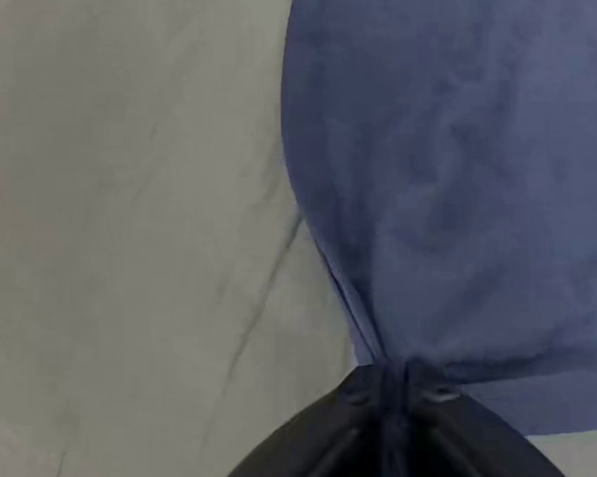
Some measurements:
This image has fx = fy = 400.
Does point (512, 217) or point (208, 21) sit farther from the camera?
point (208, 21)
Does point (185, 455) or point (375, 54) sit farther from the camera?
point (375, 54)
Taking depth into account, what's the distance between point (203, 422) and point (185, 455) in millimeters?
19 millimeters
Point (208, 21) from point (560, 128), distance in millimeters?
213 millimeters
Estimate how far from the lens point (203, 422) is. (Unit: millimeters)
167 millimeters
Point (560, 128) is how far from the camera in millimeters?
182 millimeters
